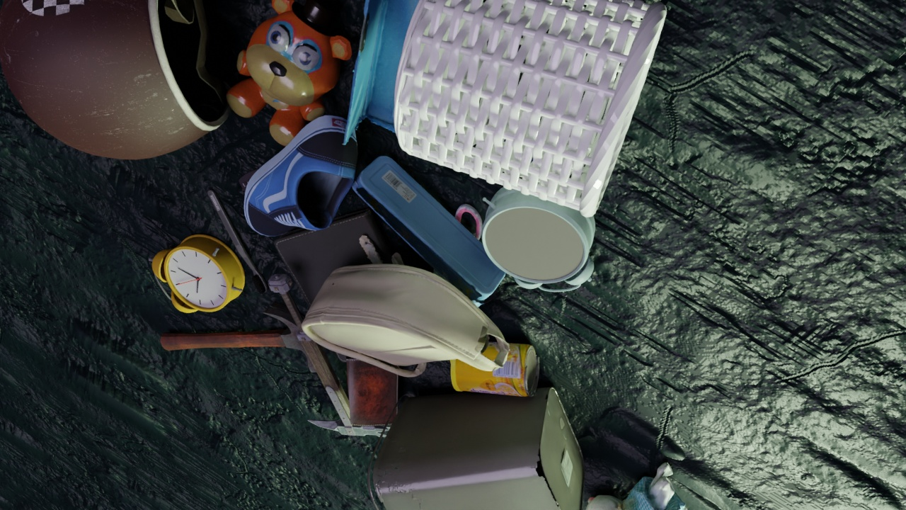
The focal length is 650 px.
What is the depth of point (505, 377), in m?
0.806
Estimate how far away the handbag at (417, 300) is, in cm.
78.9
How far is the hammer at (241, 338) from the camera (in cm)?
102.1
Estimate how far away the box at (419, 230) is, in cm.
77.0
